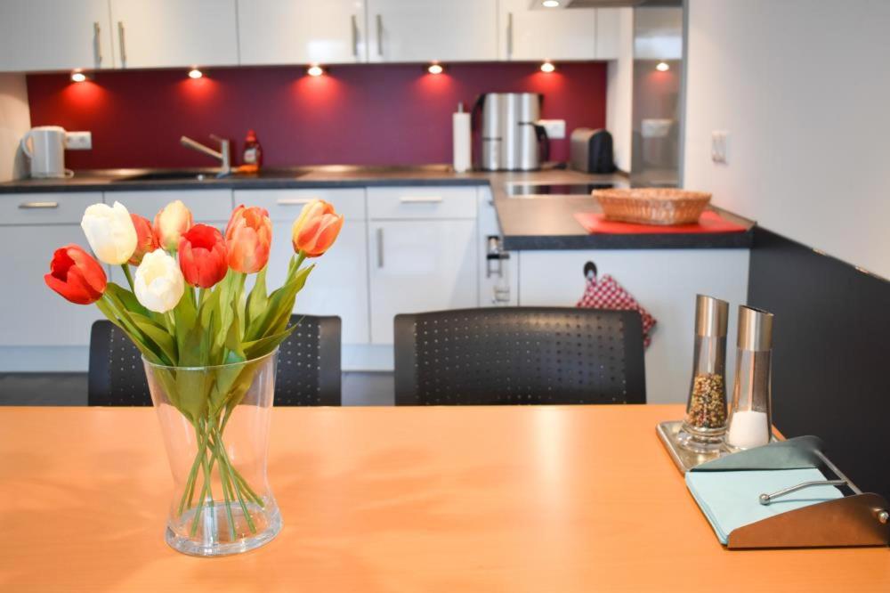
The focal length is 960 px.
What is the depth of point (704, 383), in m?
1.313
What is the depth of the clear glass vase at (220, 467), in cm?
106.4
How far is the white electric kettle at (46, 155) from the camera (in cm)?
457.4
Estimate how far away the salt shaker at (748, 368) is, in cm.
124.5
